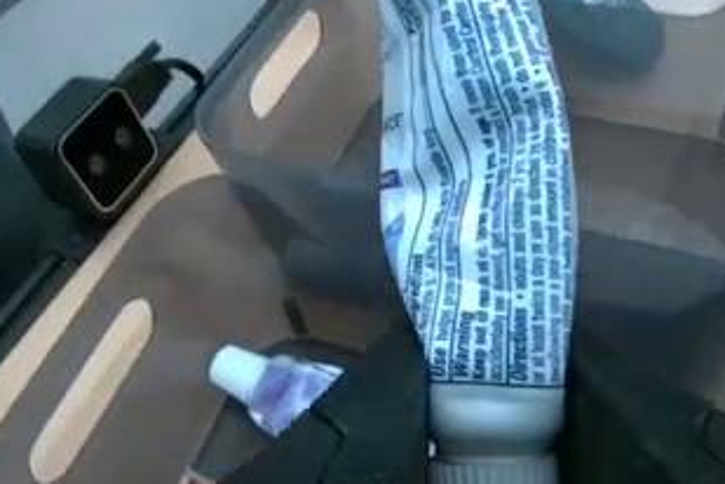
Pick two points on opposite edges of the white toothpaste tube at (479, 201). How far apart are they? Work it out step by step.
Real size ≈ 2.7 cm
Opposite edges: (378, 211), (575, 193)
Size in pixels = √((575 − 378)² + (211 − 193)²) = 198 px
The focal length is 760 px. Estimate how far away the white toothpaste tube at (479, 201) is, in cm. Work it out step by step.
Distance from the camera = focal length × real size ÷ size in pixels = 760 × 2.7 ÷ 198 = 10.4 cm
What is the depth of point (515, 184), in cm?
9.4
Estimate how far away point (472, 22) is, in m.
0.100
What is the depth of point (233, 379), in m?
0.264
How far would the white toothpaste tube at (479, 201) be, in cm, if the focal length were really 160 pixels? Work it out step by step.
Distance from the camera = focal length × real size ÷ size in pixels = 160 × 2.7 ÷ 198 = 2.2 cm
